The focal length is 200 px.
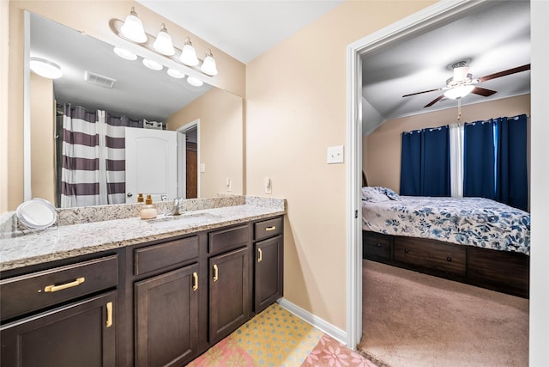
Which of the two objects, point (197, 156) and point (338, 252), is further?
point (197, 156)

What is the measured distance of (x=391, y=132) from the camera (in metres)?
4.52

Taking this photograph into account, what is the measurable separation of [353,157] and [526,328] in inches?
73.1

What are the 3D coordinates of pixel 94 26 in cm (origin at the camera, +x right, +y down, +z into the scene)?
(-112, -98, 126)

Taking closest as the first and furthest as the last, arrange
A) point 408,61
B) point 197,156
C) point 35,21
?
point 35,21
point 197,156
point 408,61

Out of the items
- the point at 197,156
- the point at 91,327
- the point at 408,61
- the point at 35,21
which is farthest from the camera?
the point at 408,61

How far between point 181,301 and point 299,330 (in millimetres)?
939

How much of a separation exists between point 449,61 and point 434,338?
272 cm

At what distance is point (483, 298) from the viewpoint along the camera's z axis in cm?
190

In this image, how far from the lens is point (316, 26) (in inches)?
61.7

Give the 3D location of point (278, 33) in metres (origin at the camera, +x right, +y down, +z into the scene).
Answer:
(0.03, -1.27, 1.71)

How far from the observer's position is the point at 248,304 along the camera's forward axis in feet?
4.93

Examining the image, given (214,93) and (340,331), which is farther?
(214,93)

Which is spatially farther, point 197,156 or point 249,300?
point 197,156

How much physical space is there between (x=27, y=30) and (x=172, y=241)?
135cm

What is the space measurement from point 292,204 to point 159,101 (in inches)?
54.0

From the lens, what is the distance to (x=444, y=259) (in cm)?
228

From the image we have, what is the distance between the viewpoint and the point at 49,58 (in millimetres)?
1146

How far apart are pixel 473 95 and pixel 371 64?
8.25 ft

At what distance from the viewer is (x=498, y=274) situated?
200 cm

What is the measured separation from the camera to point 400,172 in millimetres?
4426

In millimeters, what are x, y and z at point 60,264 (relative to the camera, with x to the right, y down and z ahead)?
(-827, 311, 782)

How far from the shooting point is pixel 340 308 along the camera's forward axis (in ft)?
4.77
